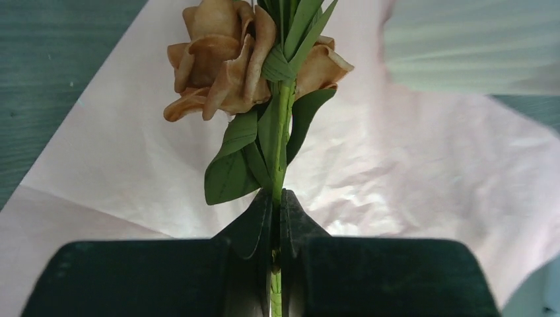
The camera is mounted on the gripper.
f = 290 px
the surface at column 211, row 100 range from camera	10 centimetres
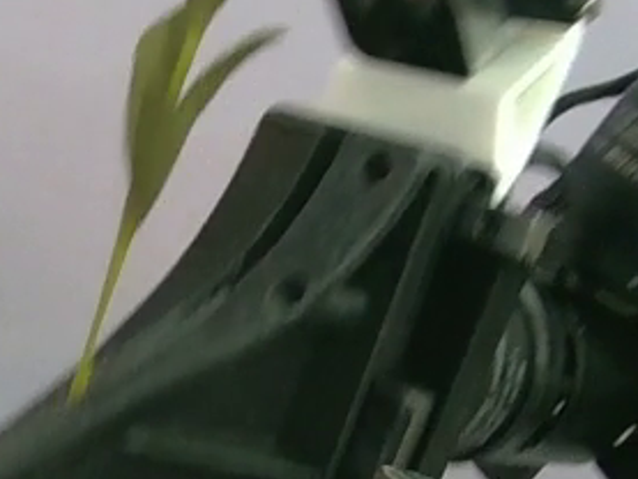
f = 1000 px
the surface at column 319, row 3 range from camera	69 centimetres
